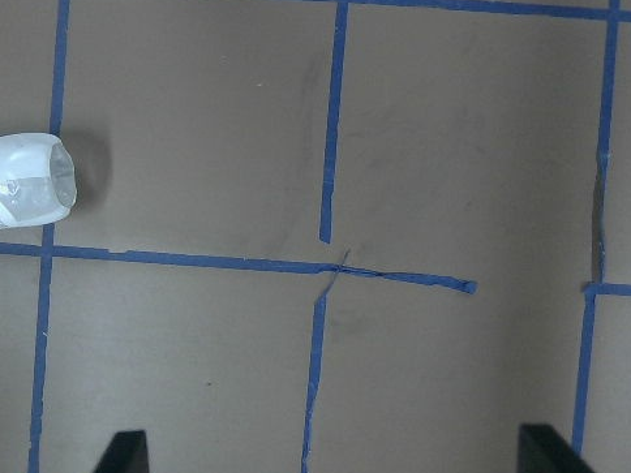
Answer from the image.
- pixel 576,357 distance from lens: 549 millimetres
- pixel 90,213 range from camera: 523 millimetres
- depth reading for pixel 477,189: 538 millimetres
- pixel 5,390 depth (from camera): 526 millimetres
